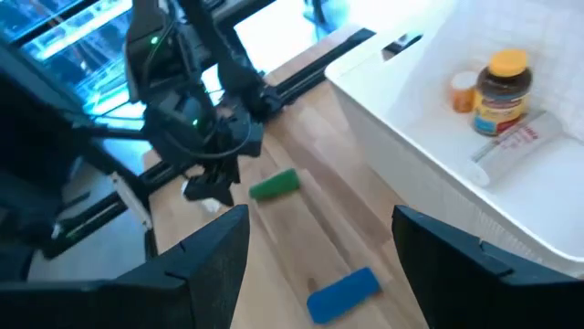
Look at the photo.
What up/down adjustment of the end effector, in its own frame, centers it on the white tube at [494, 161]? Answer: 9.5 centimetres down
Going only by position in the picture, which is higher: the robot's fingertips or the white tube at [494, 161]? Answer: the white tube at [494, 161]
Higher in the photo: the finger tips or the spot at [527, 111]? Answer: the spot at [527, 111]
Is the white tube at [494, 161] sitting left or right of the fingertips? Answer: right
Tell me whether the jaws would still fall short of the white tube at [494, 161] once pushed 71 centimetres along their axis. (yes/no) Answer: no
